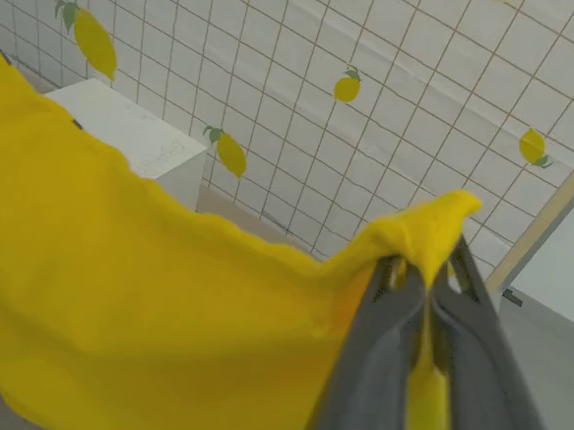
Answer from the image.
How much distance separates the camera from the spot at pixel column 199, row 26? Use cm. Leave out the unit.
65.1
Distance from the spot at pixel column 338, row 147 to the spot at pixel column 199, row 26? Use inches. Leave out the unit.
9.2
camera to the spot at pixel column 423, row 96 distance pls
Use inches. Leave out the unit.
21.5
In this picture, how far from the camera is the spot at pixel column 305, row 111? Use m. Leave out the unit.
0.641
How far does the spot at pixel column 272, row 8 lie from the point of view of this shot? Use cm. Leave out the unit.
58.6
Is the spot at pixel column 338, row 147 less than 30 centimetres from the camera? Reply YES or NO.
NO.
